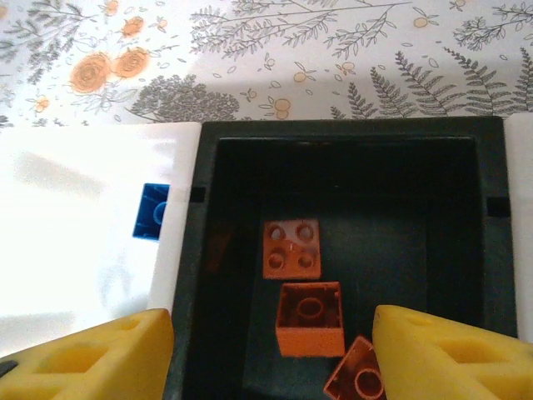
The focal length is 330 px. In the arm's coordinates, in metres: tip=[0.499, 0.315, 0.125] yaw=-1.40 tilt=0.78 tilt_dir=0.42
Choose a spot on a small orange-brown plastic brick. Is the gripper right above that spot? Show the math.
Small orange-brown plastic brick: at (310, 328)
Spot straight below the gripper: (307, 315)
Offset right in the picture: about 0.002 m
Offset up in the picture: about -0.005 m
Picture right, in the arm's axes = (cos(yaw), sin(yaw)) = (cos(-1.40), sin(-1.40)) = (0.170, -0.985)
Picture up, in the arm's axes = (-sin(yaw), cos(yaw)) = (0.985, 0.170)
Move = offset right * picture right + offset up * picture up = 0.002 * (0.170, -0.985) + (-0.005) * (0.985, 0.170) = (-0.005, -0.003) m
New position = tip + move = (0.499, 0.315) + (-0.005, -0.003) = (0.494, 0.312) m
Distance to move = sqrt((-0.005)^2 + (-0.003)^2) = 0.006 m
Lined up (within 0.02 m)? 0.006 < 0.02, so yes
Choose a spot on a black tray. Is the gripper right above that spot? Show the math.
Black tray: at (405, 196)
Spot straight below the gripper: (307, 315)
Offset right in the picture: about 0.058 m
Offset up in the picture: about 0.063 m
Picture right, in the arm's axes = (cos(yaw), sin(yaw)) = (cos(-1.40), sin(-1.40)) = (0.170, -0.985)
Picture up, in the arm's axes = (-sin(yaw), cos(yaw)) = (0.985, 0.170)
Move = offset right * picture right + offset up * picture up = 0.058 * (0.170, -0.985) + 0.063 * (0.985, 0.170) = (0.072, -0.046) m
New position = tip + move = (0.499, 0.315) + (0.072, -0.046) = (0.571, 0.269) m
Distance to move = sqrt(0.072^2 + (-0.046)^2) = 0.085 m
Lined up (within 0.02 m)? 0.085 >= 0.02, so no
